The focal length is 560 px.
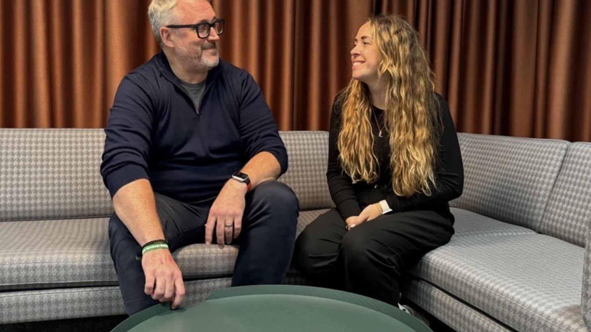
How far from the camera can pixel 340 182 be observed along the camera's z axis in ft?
6.63

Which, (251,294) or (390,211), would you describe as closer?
(251,294)

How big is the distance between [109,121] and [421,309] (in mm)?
1304

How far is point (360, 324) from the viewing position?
113 cm

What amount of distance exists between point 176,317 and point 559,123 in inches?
75.8

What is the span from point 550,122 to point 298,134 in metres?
1.11

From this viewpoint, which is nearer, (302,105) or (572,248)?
(572,248)

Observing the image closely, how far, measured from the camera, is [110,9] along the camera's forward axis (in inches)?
94.9

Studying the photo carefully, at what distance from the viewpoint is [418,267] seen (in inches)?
69.4

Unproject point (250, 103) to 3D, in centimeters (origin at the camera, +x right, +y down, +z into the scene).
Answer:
(-16, -22, 195)

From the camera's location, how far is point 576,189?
1858 millimetres

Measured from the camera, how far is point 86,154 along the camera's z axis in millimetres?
2182

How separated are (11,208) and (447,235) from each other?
1.58 metres

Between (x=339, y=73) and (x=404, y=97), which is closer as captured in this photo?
(x=404, y=97)

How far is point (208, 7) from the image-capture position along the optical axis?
1864 mm

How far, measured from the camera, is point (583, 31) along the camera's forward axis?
7.54 feet

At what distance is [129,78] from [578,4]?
6.05 ft

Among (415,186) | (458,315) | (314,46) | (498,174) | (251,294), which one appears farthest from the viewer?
(314,46)

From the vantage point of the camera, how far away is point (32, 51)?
238cm

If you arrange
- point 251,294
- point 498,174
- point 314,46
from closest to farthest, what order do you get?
point 251,294
point 498,174
point 314,46

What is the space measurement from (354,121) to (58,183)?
1.15 metres

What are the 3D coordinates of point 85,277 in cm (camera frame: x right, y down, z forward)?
(-62, 33, 165)

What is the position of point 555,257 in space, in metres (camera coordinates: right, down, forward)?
(0.77, 0.27, 1.64)
